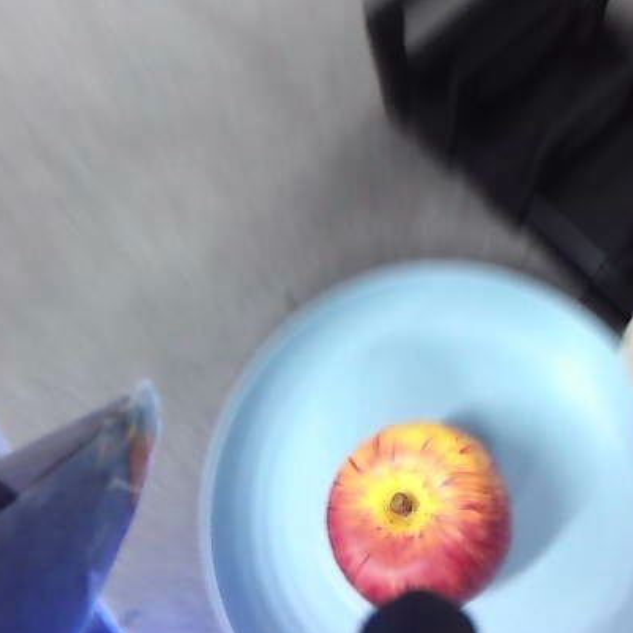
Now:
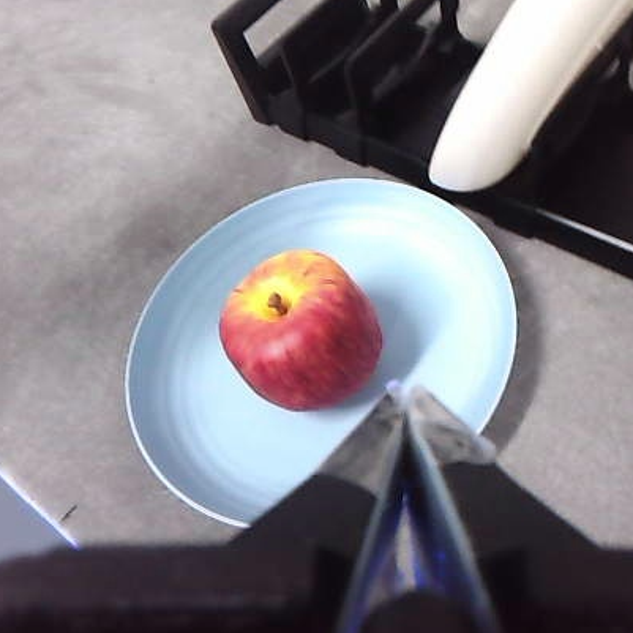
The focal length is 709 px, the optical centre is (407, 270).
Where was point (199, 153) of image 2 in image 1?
[314, 154]
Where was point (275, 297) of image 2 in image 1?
[401, 498]
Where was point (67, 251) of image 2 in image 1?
[147, 259]
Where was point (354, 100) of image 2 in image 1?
[531, 176]
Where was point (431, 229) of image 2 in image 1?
[594, 369]
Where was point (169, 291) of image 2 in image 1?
[265, 379]
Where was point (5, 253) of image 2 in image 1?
[76, 241]
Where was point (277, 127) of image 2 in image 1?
[413, 138]
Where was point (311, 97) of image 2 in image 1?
[468, 128]
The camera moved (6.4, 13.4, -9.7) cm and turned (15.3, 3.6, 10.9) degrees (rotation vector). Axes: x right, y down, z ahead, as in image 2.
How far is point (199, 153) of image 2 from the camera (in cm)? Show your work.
Match in image 1: (314, 154)
Lens distortion: small
Without the rotation = (314, 154) rotated by (-15.3, -3.6, -10.9) degrees = (266, 367)
Parallax in y = 367 - 153 = 214 px
Pixels from centre = 367 - 270 = 97 px
Depth = (focal length × move down - pixels from centre × move ahead) / parallax = (709 × 13.4 - 97 × (-9.7)) / 214 = (9500.6 - (-940.9)) / 214 = 10441.5 / 214 = 48.8 cm
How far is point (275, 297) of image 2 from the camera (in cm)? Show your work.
Match in image 1: (401, 498)
Lens distortion: small
Without the rotation = (401, 498) rotated by (-15.3, -3.6, -10.9) degrees = (421, 733)
Parallax in y = 733 - 297 = 436 px
Pixels from centre = 733 - 270 = 463 px
Depth = (focal length × move down - pixels from centre × move ahead) / parallax = (709 × 13.4 - 463 × (-9.7)) / 436 = (9500.6 - (-4491.1)) / 436 = 13991.7 / 436 = 32.1 cm
